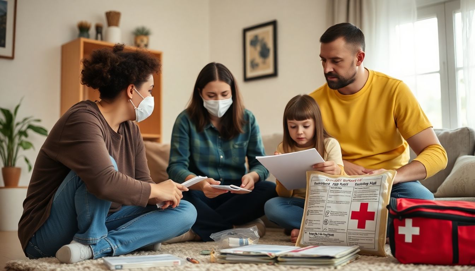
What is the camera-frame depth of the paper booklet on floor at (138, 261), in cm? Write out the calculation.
Edges: (104, 264), (182, 259)
Real size across the line of sight: about 23.8 cm
Size in the image = sqrt((182 - 104)^2 + (264 - 259)^2) = 78 px
Focal length: about 440 px
Depth = focal length * real size / size in the image = 440 * 23.8 / 78 = 134.3 cm
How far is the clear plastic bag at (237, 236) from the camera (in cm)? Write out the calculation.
Edges: (211, 238), (258, 229)
Real size across the line of sight: about 20.8 cm
Size in the image = sqrt((258 - 211)^2 + (238 - 229)^2) = 48 px
Depth = focal length * real size / size in the image = 440 * 20.8 / 48 = 190.7 cm
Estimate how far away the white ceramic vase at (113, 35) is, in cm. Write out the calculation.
Edges: (113, 26), (113, 43)
Real size across the line of sight: about 15.6 cm
Size in the image = 43 - 26 = 17 px
Depth = focal length * real size / size in the image = 440 * 15.6 / 17 = 403.8 cm
